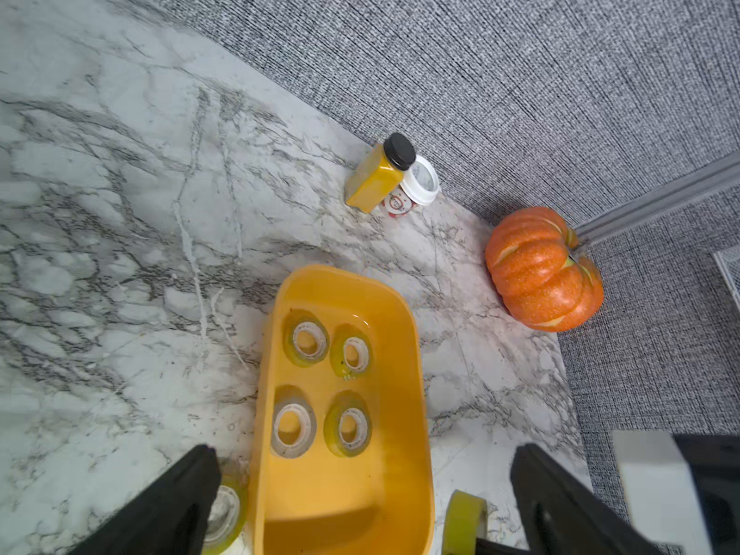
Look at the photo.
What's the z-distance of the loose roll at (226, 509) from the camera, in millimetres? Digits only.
231

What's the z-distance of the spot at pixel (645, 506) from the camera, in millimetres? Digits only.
116

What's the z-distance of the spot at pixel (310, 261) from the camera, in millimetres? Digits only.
361

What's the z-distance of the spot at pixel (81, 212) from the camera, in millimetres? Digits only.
241

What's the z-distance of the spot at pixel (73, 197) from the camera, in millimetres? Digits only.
241

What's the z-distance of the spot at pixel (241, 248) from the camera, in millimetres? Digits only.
313

